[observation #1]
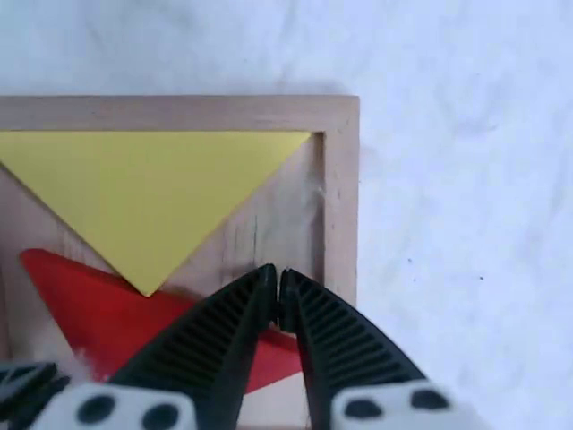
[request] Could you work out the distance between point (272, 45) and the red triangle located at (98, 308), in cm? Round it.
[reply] 11
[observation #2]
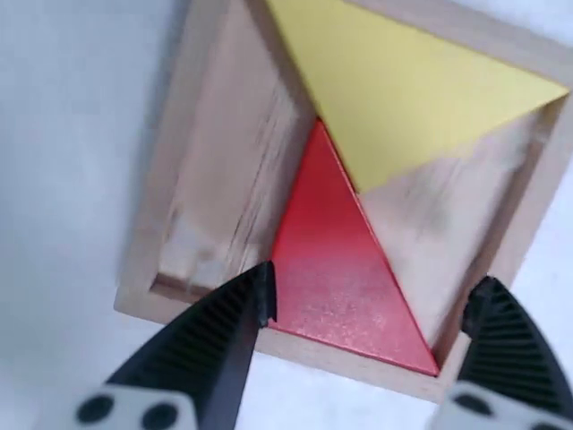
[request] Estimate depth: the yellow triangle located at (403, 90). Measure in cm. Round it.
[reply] 13
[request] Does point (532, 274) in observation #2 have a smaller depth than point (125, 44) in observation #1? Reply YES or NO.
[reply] NO
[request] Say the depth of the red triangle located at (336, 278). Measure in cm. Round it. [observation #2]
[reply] 15
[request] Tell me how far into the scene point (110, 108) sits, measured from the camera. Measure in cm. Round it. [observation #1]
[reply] 13
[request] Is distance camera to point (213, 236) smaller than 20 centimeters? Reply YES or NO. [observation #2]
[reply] YES
